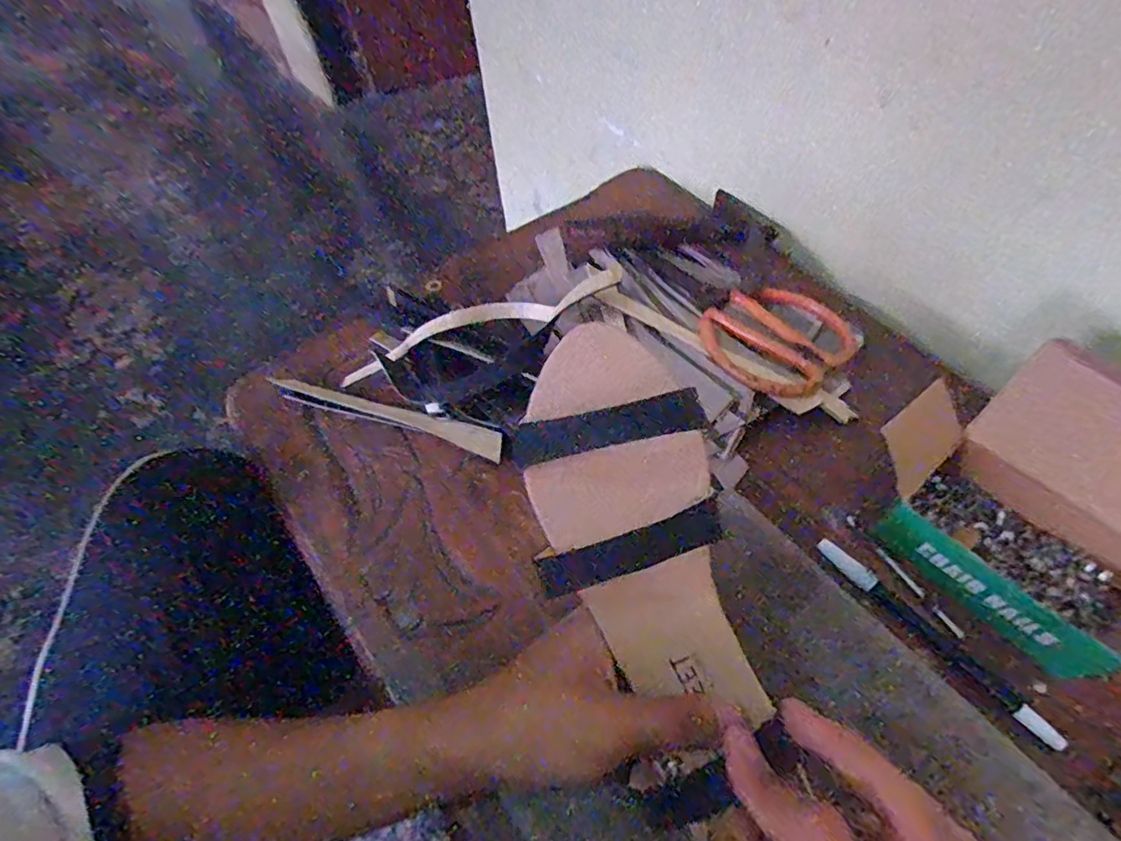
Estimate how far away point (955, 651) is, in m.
0.318
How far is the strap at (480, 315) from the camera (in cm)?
43.1
